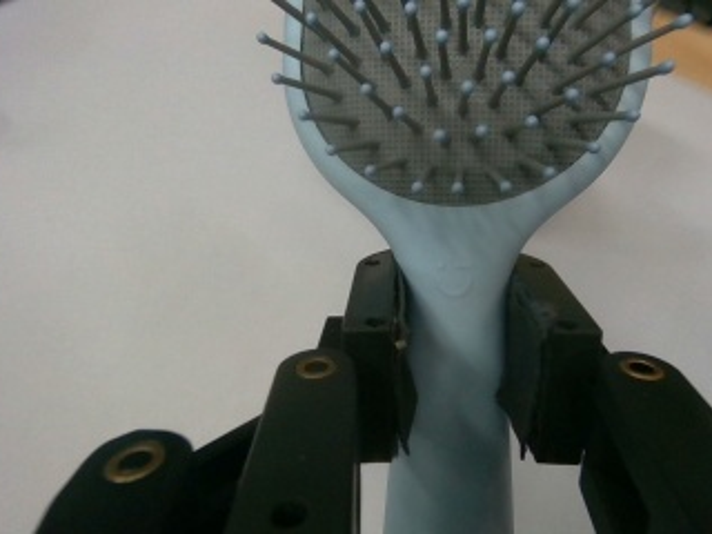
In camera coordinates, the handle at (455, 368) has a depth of 9.1 cm.
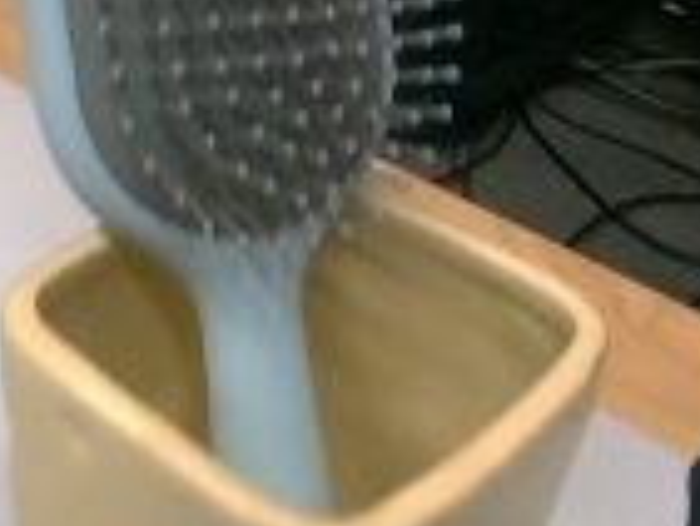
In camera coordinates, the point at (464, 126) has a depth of 179.8 cm.
